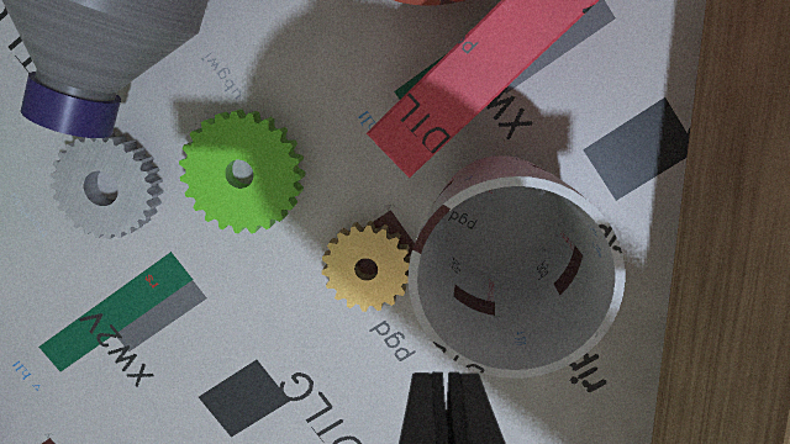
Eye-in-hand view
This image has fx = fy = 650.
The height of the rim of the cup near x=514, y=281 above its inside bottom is 7 centimeters.
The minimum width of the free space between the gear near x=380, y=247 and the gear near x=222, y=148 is 2 centimeters.
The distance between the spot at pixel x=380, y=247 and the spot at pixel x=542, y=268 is 6 centimeters.
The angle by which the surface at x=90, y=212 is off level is 0 deg.
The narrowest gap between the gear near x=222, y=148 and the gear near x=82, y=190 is 1 centimeter.
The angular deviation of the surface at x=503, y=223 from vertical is 90 deg.
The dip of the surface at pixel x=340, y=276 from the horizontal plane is 0 deg.
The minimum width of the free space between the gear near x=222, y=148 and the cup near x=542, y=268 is 5 centimeters.
